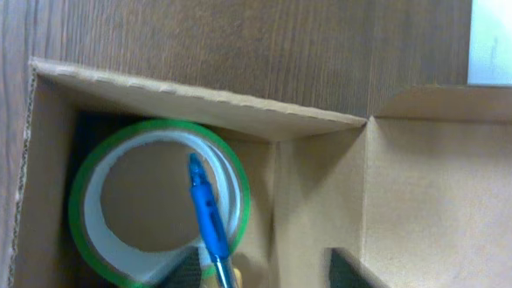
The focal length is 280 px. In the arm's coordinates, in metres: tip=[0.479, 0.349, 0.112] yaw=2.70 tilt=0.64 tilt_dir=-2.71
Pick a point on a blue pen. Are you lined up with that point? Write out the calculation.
Blue pen: at (211, 225)
Where the gripper would land if it went straight down: (219, 228)
Gap right in the image ~ -0.004 m
Gap up in the image ~ 0.001 m
Image right, in the arm's axes = (cos(yaw), sin(yaw)) = (cos(2.70), sin(2.70)) = (-0.904, 0.427)
Image up, in the arm's axes = (-sin(yaw), cos(yaw)) = (-0.427, -0.904)
Move = gap right * image right + gap up * image up = -0.004 * (-0.904, 0.427) + 0.001 * (-0.427, -0.904) = (0.003, -0.003) m
Goal = tip + move = (0.479, 0.349) + (0.003, -0.003) = (0.482, 0.346) m
Distance to move = sqrt(0.003**2 + (-0.003)**2) = 0.004 m
Lined up (within 0.02 m)? 0.004 < 0.02, so yes
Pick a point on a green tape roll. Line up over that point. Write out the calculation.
Green tape roll: at (162, 126)
Where the gripper would land if it went straight down: (219, 228)
Gap right in the image ~ -0.028 m
Gap up in the image ~ 0.052 m
Image right, in the arm's axes = (cos(yaw), sin(yaw)) = (cos(2.70), sin(2.70)) = (-0.904, 0.427)
Image up, in the arm's axes = (-sin(yaw), cos(yaw)) = (-0.427, -0.904)
Move = gap right * image right + gap up * image up = -0.028 * (-0.904, 0.427) + 0.052 * (-0.427, -0.904) = (0.003, -0.059) m
Goal = tip + move = (0.479, 0.349) + (0.003, -0.059) = (0.482, 0.290) m
Distance to move = sqrt(0.003**2 + (-0.059)**2) = 0.059 m
Already lined up (within 0.02 m)? 0.059 >= 0.02, so no
